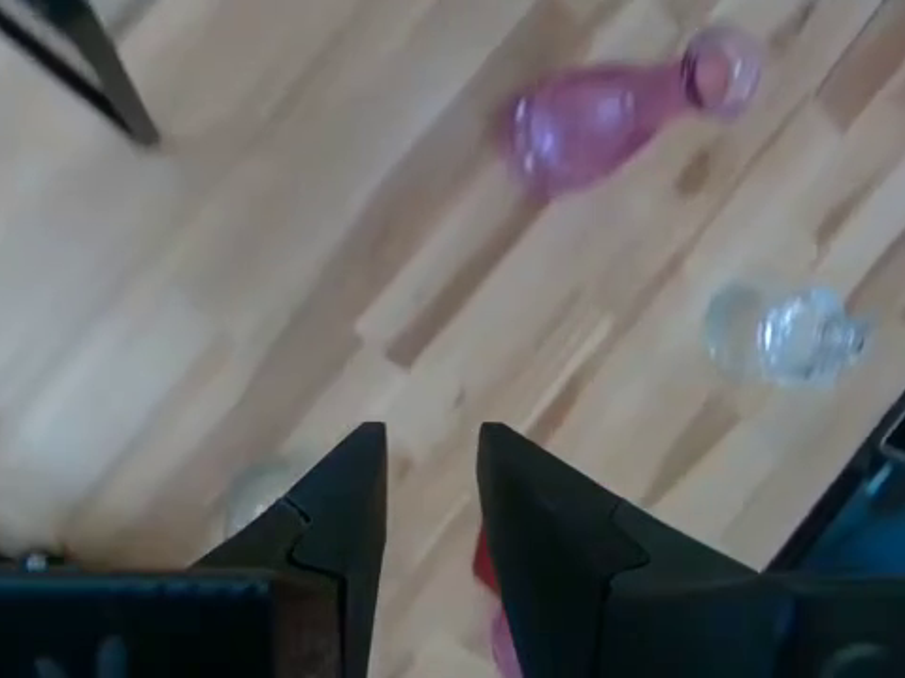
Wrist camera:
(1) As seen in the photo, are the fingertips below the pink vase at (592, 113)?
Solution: Yes.
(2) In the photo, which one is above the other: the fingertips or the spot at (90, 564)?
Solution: The fingertips.
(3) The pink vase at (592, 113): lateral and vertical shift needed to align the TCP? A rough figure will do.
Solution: Right by 9 cm, up by 6 cm.
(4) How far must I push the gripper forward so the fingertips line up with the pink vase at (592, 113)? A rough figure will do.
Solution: 22 cm.
